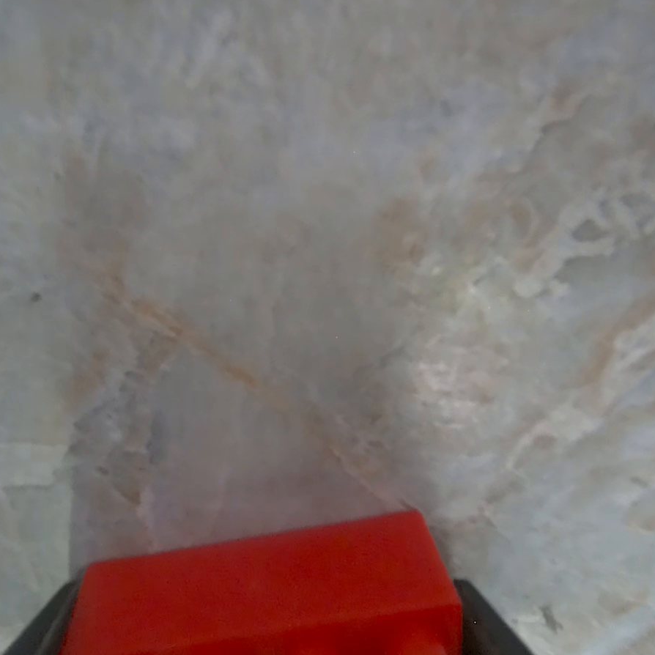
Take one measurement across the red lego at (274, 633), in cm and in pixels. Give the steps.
True span ≈ 6.3 cm
Edges: (67, 633), (460, 633)
Apparent span = 460 - 67 = 393 px
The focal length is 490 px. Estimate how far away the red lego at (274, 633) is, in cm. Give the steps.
Depth = focal length · true span / apparent span = 490 · 6.3 / 393 = 7.9 cm
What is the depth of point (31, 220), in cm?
7.1
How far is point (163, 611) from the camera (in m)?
0.081
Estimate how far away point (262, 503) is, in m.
0.090
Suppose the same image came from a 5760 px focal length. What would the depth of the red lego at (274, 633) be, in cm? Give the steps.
Depth = focal length · true span / apparent span = 5760 · 6.3 / 393 = 92.3 cm
